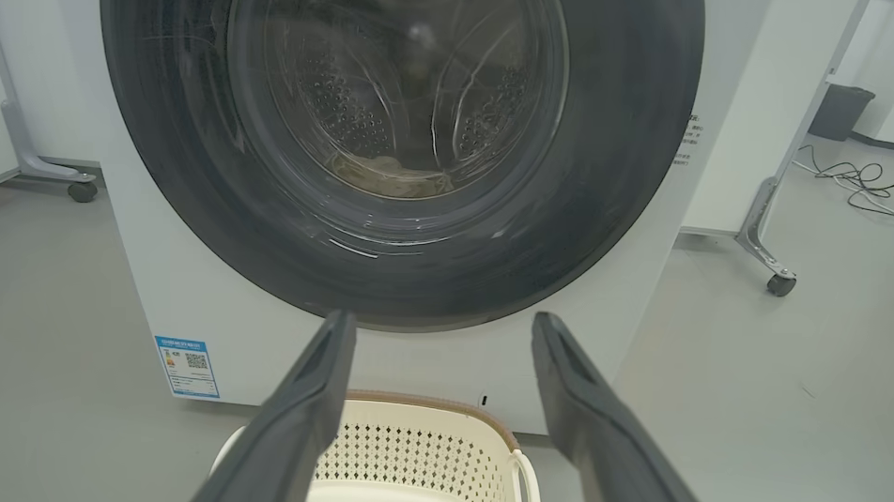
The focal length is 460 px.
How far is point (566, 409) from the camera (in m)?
0.08
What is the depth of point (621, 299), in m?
0.51
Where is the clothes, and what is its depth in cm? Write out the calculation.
Location: (391, 176)
Endpoints: (326, 162), (450, 190)
Span in the image = √((450 - 326)² + (190 - 162)²) = 127 px
Real span ≈ 13.5 cm
Depth = focal length × real span / span in the image = 460 × 13.5 / 127 = 48.9 cm
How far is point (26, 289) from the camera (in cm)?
85.4
